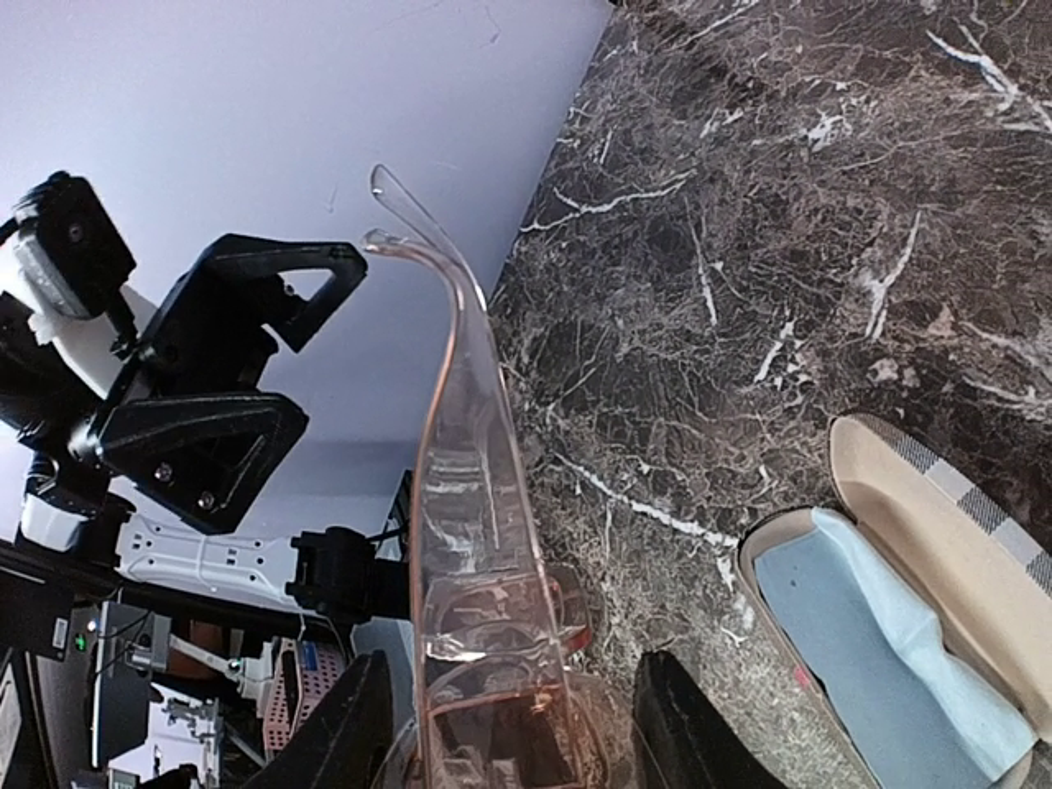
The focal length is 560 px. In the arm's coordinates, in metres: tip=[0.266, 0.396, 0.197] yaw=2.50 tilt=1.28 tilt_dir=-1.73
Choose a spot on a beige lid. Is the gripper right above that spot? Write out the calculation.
Beige lid: pixel (973, 562)
Spot straight below the gripper: (512, 681)
Gap right in the picture ≈ 0.049 m
Gap up in the picture ≈ 0.020 m
Picture right, in the arm's axes = (cos(yaw), sin(yaw)) = (cos(2.50), sin(2.50)) = (-0.801, 0.598)
Picture up, in the arm's axes = (-sin(yaw), cos(yaw)) = (-0.598, -0.801)
Move = gap right * picture right + gap up * picture up = 0.049 * (-0.801, 0.598) + 0.020 * (-0.598, -0.801) = (-0.051, 0.013) m
Goal = tip + move = (0.266, 0.396) + (-0.051, 0.013) = (0.215, 0.409) m
Distance to move = sqrt((-0.051)^2 + 0.013^2) = 0.053 m
Lined up (within 0.02 m)? 0.053 >= 0.02, so no
